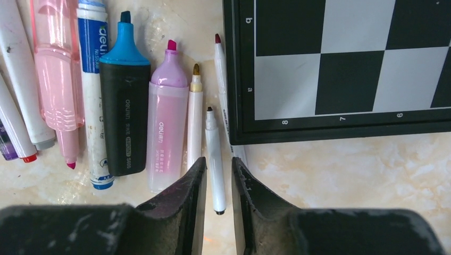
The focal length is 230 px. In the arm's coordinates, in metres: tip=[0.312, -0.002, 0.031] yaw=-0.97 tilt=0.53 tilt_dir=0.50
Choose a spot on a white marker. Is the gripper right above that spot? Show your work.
White marker: pixel (16, 52)
Where the gripper would land: (218, 150)
Offset right in the image ≈ -0.114 m
Offset up in the image ≈ 0.067 m
Image right, in the arm's axes = (cos(yaw), sin(yaw)) = (cos(-0.97), sin(-0.97)) = (0.565, -0.825)
Image up, in the arm's axes = (-sin(yaw), cos(yaw)) = (0.825, 0.565)
Move = offset right * image right + offset up * image up = -0.114 * (0.565, -0.825) + 0.067 * (0.825, 0.565) = (-0.009, 0.132) m
New position = tip + move = (0.312, -0.002) + (-0.009, 0.132) = (0.303, 0.130) m
Length of the move = sqrt((-0.009)^2 + 0.132^2) = 0.132 m
Lined up (within 0.02 m)? 0.132 >= 0.02, so no
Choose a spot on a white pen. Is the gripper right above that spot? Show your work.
White pen: pixel (211, 131)
Where the gripper would land: (218, 150)
Offset right in the image ≈ -0.005 m
Offset up in the image ≈ 0.016 m
Image right, in the arm's axes = (cos(yaw), sin(yaw)) = (cos(-0.97), sin(-0.97)) = (0.565, -0.825)
Image up, in the arm's axes = (-sin(yaw), cos(yaw)) = (0.825, 0.565)
Move = offset right * image right + offset up * image up = -0.005 * (0.565, -0.825) + 0.016 * (0.825, 0.565) = (0.010, 0.013) m
New position = tip + move = (0.312, -0.002) + (0.010, 0.013) = (0.322, 0.011) m
Length of the move = sqrt(0.010^2 + 0.013^2) = 0.016 m
Lined up (within 0.02 m)? 0.016 < 0.02, so yes
